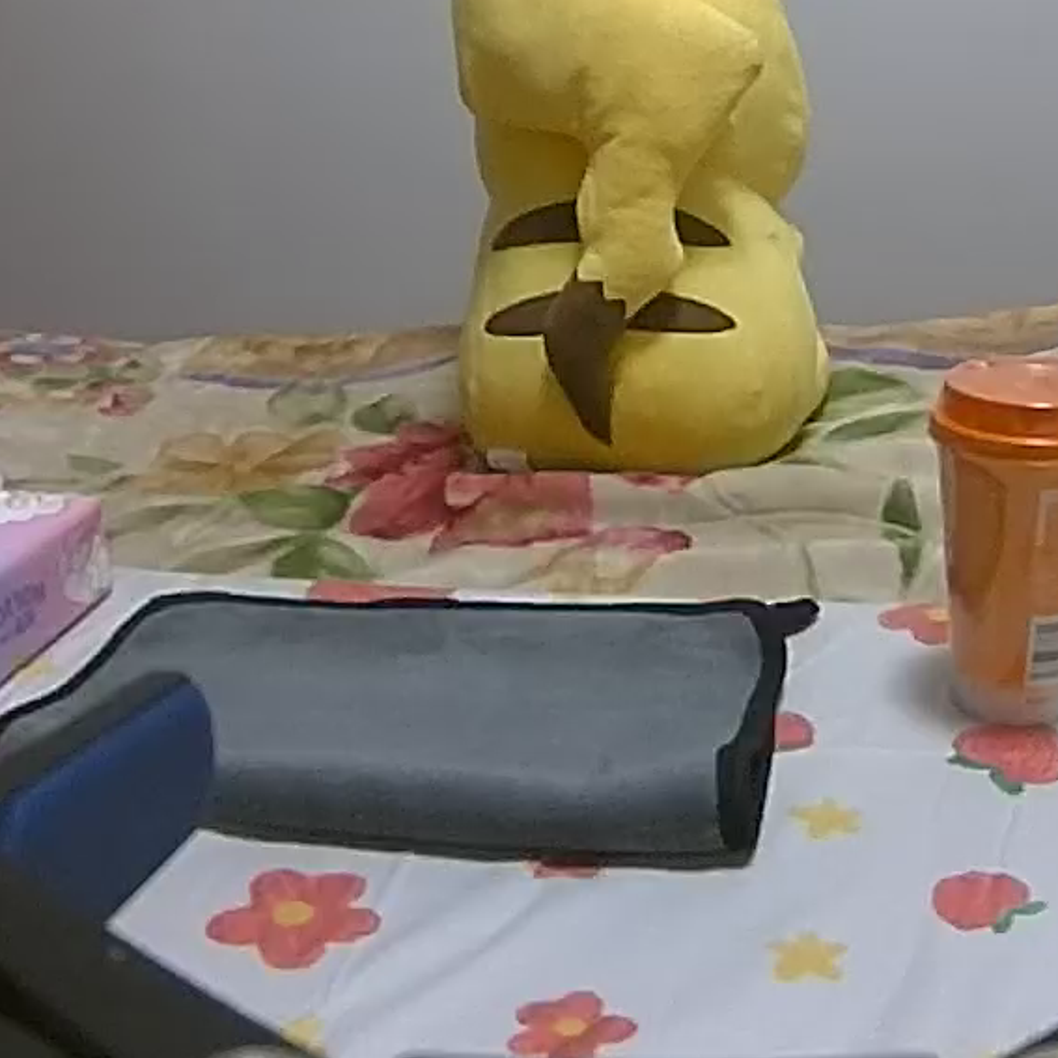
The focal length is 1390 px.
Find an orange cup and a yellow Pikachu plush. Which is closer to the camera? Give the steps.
Orange cup: at (1036, 441), depth: about 49.0 cm
Yellow Pikachu plush: at (631, 71), depth: about 80.1 cm
Comparison: 49.0 < 80.1
Closer: orange cup
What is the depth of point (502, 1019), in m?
0.367
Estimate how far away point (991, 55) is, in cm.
177.1
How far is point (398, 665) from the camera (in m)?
0.574
